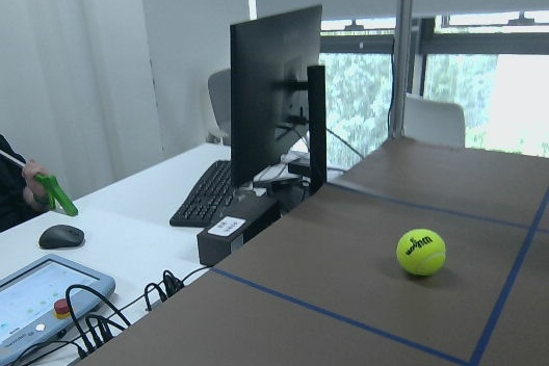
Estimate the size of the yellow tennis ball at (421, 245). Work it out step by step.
Physical size ≈ 6.7 cm
Edges: (421, 229), (421, 275)
Size in the image = 275 - 229 = 46 px
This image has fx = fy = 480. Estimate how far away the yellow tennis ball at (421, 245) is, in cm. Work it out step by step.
Depth = focal length × physical size / size in the image = 480 × 6.7 / 46 = 69.9 cm
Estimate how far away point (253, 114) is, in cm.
100.1
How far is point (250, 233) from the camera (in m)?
1.011
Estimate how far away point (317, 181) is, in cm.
117.9
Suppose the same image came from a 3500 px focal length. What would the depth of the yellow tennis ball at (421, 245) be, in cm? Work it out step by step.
Depth = focal length × physical size / size in the image = 3500 × 6.7 / 46 = 509.8 cm
